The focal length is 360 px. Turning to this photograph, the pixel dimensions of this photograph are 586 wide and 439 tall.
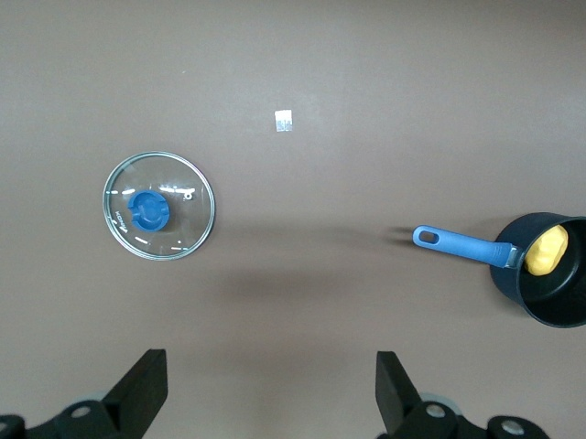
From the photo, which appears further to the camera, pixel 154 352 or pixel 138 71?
pixel 138 71

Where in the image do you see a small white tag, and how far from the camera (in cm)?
(284,122), 54.0 cm

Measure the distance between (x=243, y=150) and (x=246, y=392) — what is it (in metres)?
0.418

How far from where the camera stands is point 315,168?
21.85 inches

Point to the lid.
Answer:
(158, 219)

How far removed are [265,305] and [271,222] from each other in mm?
142

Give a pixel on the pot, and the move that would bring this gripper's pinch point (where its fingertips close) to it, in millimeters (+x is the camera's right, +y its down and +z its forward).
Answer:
(546, 282), offset (429, 36, 425)

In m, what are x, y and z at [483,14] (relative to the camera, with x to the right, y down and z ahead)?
(0.279, -0.311, 0.521)

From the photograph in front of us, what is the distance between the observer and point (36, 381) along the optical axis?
606mm

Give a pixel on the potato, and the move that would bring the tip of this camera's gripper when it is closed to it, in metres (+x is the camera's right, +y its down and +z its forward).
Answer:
[548, 251], offset (0.392, -0.020, 0.367)

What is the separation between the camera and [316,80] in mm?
531

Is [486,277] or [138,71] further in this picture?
[486,277]

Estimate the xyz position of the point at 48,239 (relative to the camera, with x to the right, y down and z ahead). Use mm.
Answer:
(-394, 25, 561)

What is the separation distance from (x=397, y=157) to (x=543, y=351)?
440 mm

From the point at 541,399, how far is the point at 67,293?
0.852 m

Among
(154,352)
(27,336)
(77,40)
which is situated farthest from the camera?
(27,336)

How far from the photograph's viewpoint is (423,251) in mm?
586

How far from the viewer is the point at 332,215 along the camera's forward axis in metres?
0.569

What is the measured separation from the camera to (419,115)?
0.545 metres

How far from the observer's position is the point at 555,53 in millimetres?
534

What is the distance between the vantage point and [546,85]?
54.2cm
